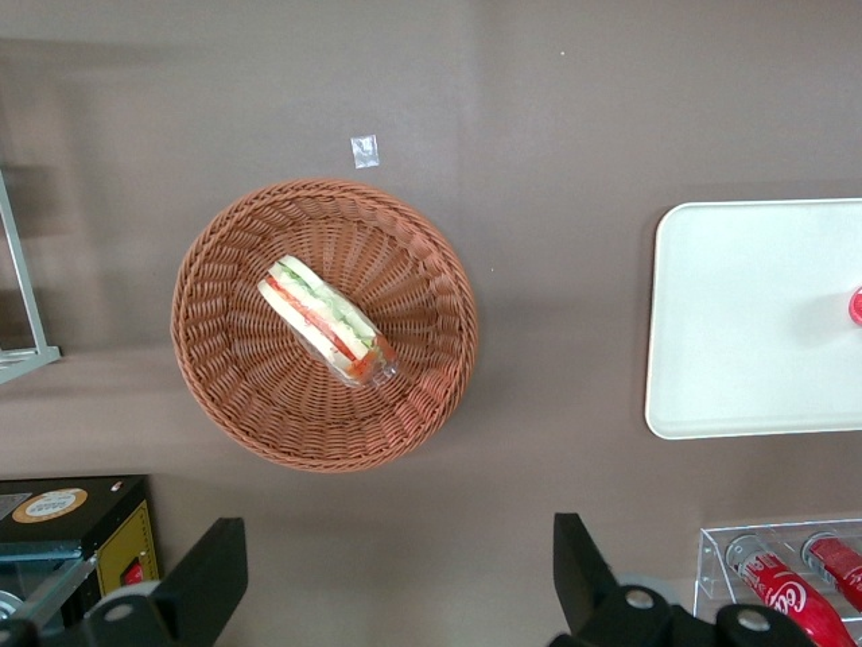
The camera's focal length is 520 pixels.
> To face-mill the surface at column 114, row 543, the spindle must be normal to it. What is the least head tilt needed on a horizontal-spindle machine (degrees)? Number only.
4
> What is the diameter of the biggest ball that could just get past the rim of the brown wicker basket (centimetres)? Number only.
27.4
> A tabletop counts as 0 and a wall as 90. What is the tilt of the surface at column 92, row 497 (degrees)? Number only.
90
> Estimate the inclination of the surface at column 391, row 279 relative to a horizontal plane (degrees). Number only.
0
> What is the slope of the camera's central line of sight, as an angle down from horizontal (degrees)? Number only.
78
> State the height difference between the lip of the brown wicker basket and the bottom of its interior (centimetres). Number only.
4.6
